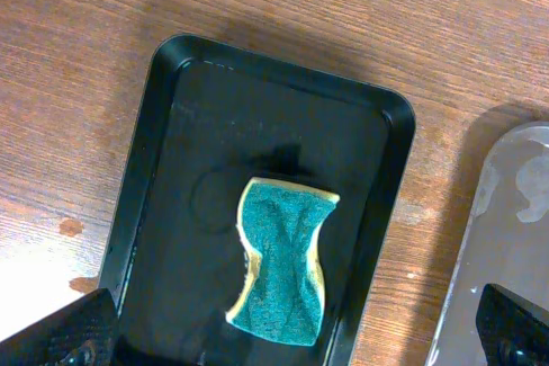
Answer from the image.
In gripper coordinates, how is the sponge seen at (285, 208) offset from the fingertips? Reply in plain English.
Shift 0.010 metres left, 0.063 metres down and 0.156 metres forward.
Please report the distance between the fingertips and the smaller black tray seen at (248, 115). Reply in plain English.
Around 0.218 metres, I'd say.
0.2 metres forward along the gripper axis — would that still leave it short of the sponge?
No
